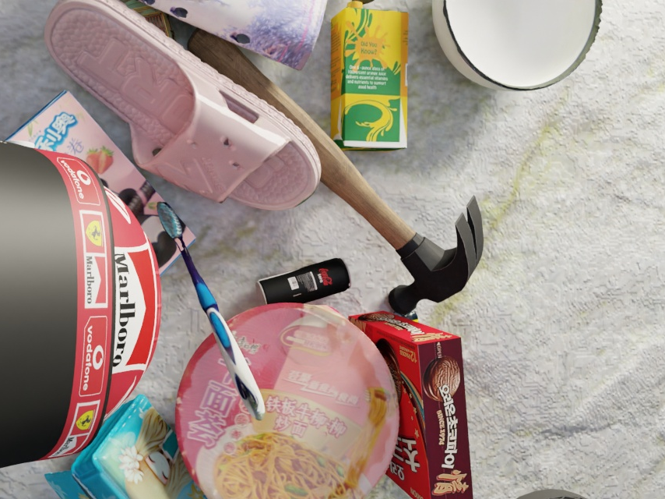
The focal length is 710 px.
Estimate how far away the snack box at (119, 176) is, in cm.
55.9
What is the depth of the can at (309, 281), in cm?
63.6
